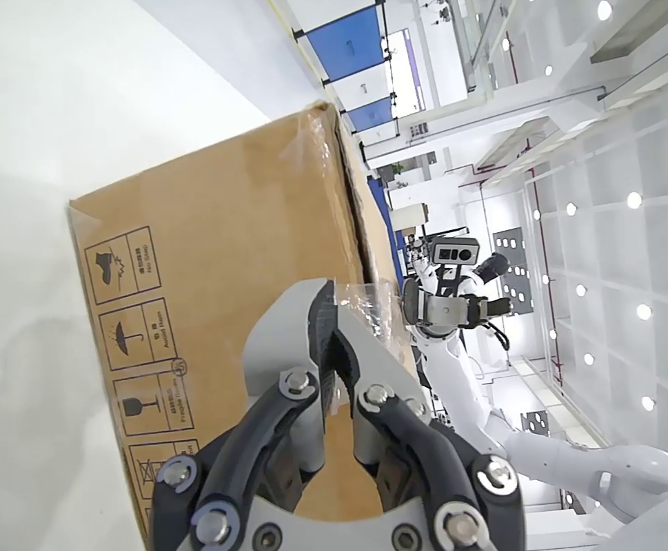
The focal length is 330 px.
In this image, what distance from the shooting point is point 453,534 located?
0.183 ft

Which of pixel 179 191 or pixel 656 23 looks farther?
pixel 656 23

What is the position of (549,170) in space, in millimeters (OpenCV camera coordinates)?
(5008, -2458, 7761)

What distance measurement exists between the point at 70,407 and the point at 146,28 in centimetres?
33.3

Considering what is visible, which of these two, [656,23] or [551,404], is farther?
[551,404]

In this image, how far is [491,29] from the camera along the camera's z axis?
652.8 cm

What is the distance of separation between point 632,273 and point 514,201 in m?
2.96

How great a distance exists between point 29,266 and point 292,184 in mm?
142

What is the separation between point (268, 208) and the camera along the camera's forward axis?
16.7 cm

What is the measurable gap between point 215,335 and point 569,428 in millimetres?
9992

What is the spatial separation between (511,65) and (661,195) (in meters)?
4.10

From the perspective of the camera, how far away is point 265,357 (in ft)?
0.31

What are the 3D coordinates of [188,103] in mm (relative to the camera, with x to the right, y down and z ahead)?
(-151, -178, 356)

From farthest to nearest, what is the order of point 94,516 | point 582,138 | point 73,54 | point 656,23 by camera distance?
point 582,138 → point 656,23 → point 73,54 → point 94,516

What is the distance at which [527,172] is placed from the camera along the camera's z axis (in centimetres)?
819.2

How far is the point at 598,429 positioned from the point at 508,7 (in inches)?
361.71

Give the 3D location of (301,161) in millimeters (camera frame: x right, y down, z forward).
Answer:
(-15, -54, 162)

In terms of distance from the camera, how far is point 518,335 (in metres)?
8.37

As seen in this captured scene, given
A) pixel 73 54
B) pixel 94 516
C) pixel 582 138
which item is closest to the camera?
pixel 94 516

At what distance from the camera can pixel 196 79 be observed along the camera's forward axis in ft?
1.25

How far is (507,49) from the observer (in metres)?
7.33

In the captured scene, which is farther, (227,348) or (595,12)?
(595,12)

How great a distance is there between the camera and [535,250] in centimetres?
811.3
